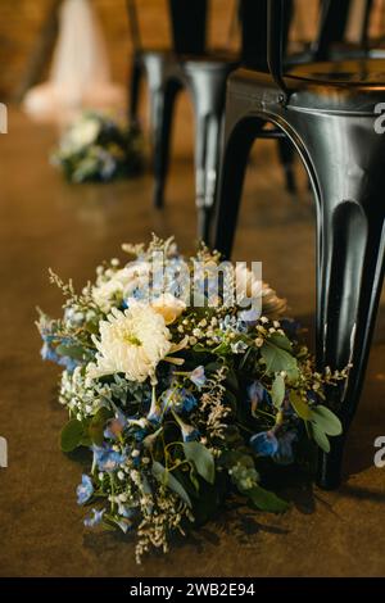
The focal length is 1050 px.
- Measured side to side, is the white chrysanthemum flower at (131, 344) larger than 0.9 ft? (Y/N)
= N
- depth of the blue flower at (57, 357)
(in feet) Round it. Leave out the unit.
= 5
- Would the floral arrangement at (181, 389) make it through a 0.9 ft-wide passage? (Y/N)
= N
